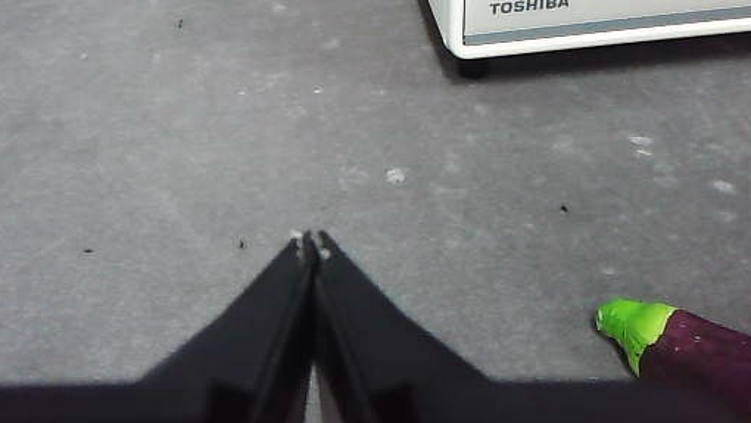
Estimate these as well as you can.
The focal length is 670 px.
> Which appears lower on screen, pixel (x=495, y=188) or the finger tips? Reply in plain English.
The finger tips are lower in the camera image.
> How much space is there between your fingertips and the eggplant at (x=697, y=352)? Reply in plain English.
6.0 in from the fingertips.
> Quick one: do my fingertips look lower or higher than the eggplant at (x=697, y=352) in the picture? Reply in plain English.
In the picture, the fingertips appear higher than the eggplant at (x=697, y=352).
